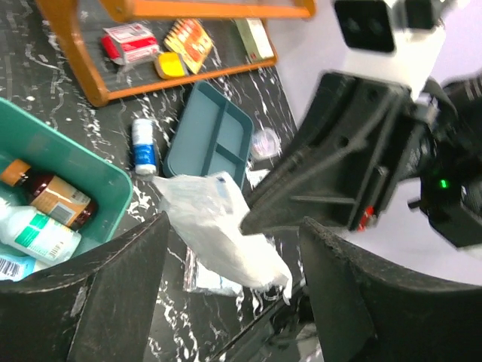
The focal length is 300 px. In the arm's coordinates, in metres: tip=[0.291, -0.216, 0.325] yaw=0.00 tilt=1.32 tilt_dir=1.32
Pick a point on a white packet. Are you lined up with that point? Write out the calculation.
White packet: pixel (206, 207)
Going straight down, the gripper lands at: (60, 259)
Error right in the picture ~ 0.005 m
Error up in the picture ~ 0.013 m
Picture right, in the arm's axes = (cos(yaw), sin(yaw)) = (cos(0.00), sin(0.00)) = (1.000, 0.000)
Picture up, in the arm's axes = (-sin(yaw), cos(yaw)) = (0.000, 1.000)
Move = error right * picture right + error up * picture up = 0.005 * (1.000, 0.000) + 0.013 * (0.000, 1.000) = (0.005, 0.013) m
New position = tip + move = (0.291, -0.216) + (0.005, 0.013) = (0.296, -0.203) m
Length of the move = sqrt(0.005**2 + 0.013**2) = 0.014 m
Lined up (within 0.02 m)? 0.014 < 0.02, so yes
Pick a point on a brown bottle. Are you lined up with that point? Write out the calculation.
Brown bottle: pixel (56, 197)
Going straight down, the gripper lands at: (60, 259)
Error right in the picture ~ -0.028 m
Error up in the picture ~ 0.062 m
Picture right, in the arm's axes = (cos(yaw), sin(yaw)) = (cos(0.00), sin(0.00)) = (1.000, 0.000)
Picture up, in the arm's axes = (-sin(yaw), cos(yaw)) = (0.000, 1.000)
Move = error right * picture right + error up * picture up = -0.028 * (1.000, 0.000) + 0.062 * (0.000, 1.000) = (-0.028, 0.062) m
New position = tip + move = (0.291, -0.216) + (-0.028, 0.062) = (0.263, -0.154) m
Length of the move = sqrt((-0.028)**2 + 0.062**2) = 0.068 m
Lined up (within 0.02 m)? 0.068 >= 0.02, so no
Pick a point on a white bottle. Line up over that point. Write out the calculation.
White bottle: pixel (27, 229)
Going straight down, the gripper lands at: (60, 259)
Error right in the picture ~ -0.048 m
Error up in the picture ~ 0.024 m
Picture right, in the arm's axes = (cos(yaw), sin(yaw)) = (cos(0.00), sin(0.00)) = (1.000, 0.000)
Picture up, in the arm's axes = (-sin(yaw), cos(yaw)) = (0.000, 1.000)
Move = error right * picture right + error up * picture up = -0.048 * (1.000, 0.000) + 0.024 * (0.000, 1.000) = (-0.048, 0.024) m
New position = tip + move = (0.291, -0.216) + (-0.048, 0.024) = (0.243, -0.192) m
Length of the move = sqrt((-0.048)**2 + 0.024**2) = 0.054 m
Lined up before the move (within 0.02 m)? 0.054 >= 0.02, so no
